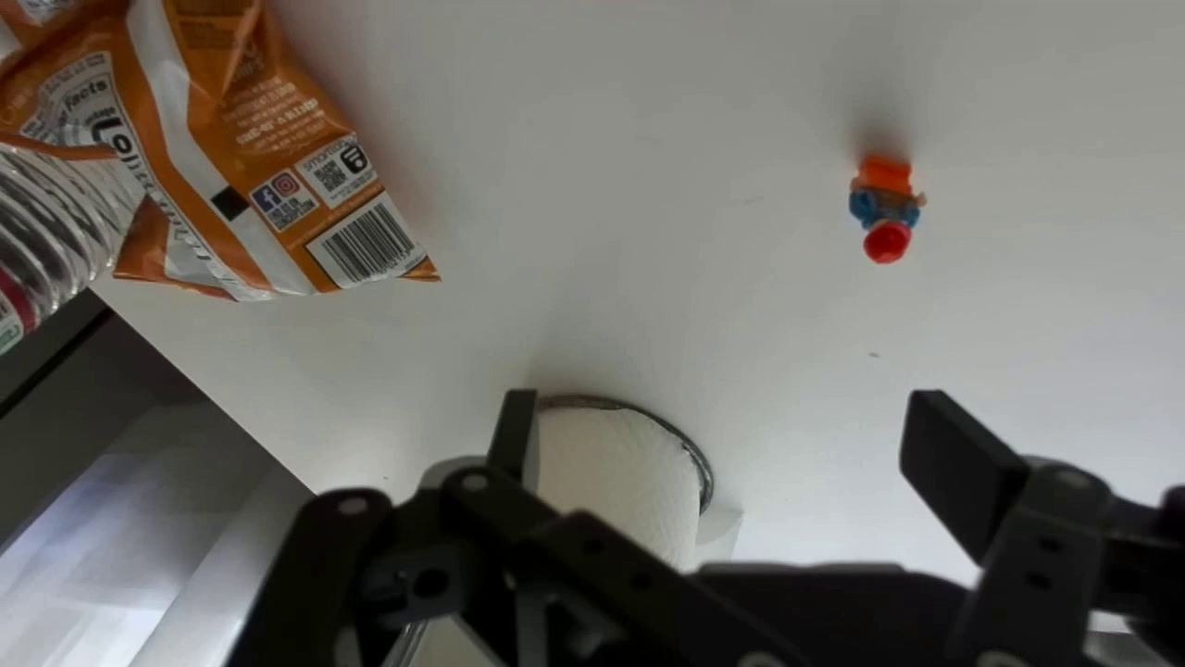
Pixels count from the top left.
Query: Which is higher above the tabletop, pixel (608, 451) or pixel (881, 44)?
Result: Pixel (608, 451) is higher.
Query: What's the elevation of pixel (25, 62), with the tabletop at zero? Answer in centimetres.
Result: It's 6.2 cm up.
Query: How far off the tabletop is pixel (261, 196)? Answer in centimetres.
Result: Its height is 4.4 cm.
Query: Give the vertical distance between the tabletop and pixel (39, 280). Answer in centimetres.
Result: It's 9.3 cm up.
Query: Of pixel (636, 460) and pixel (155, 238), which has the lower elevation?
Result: Pixel (636, 460) is lower.
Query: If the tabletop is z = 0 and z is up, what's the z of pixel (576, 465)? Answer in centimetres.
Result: Its height is 4.9 cm.
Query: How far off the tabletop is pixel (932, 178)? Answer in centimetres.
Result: Its height is 0.0 cm.
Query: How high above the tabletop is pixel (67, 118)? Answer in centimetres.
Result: Its height is 7.1 cm.
